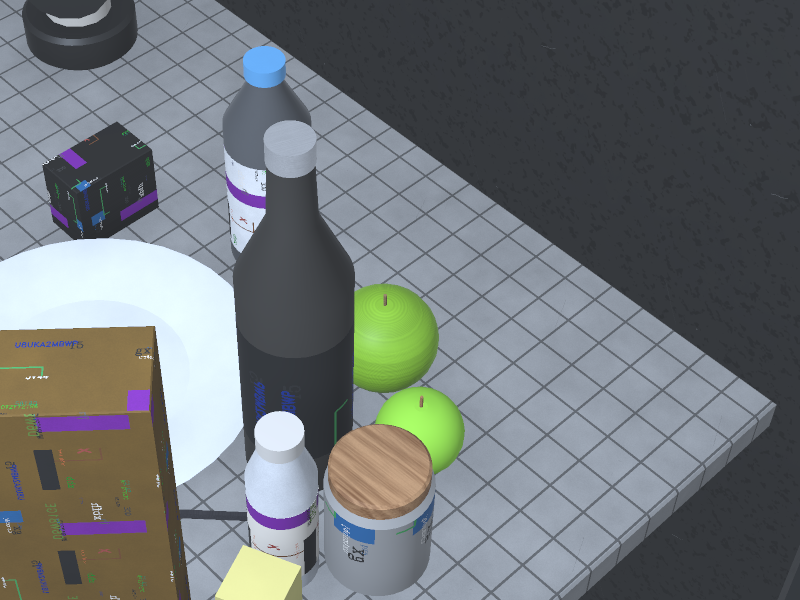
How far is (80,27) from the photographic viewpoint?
4.495 feet

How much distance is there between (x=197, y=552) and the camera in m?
1.065

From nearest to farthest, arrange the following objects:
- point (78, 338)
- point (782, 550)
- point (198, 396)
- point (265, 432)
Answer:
point (78, 338), point (265, 432), point (198, 396), point (782, 550)

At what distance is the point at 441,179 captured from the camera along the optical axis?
1309mm

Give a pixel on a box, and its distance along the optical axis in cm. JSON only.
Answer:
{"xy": [101, 184], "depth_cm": 120.9}

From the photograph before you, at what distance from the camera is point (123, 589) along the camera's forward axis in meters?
0.912

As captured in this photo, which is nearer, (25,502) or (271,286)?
(25,502)

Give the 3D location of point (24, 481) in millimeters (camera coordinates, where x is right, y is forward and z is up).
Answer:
(-196, 826, -95)

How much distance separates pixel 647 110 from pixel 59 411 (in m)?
0.677

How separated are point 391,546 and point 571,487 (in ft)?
0.560

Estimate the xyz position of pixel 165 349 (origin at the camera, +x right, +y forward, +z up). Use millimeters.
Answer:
(-174, 1175, -37)

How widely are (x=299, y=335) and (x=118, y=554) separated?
6.94 inches

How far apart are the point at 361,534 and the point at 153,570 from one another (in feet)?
0.481

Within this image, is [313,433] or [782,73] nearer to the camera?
[313,433]

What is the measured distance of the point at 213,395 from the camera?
3.740 feet

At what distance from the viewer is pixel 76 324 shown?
3.899 ft

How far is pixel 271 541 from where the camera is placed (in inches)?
39.42

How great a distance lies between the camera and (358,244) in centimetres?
125.8
